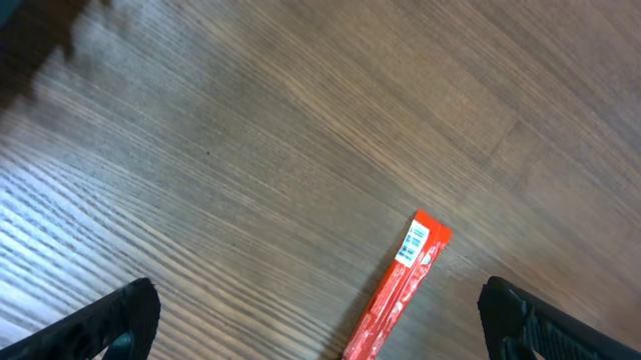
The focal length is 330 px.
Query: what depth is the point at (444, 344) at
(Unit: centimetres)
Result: approx. 27.1 cm
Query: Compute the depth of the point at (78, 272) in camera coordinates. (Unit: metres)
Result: approx. 0.207 m
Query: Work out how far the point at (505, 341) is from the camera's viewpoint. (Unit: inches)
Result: approx. 3.3 in
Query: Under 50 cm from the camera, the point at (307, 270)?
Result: yes
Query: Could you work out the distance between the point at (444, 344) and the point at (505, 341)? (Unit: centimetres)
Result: approx. 21.8 cm
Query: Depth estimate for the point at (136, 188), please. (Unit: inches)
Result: approx. 8.2 in
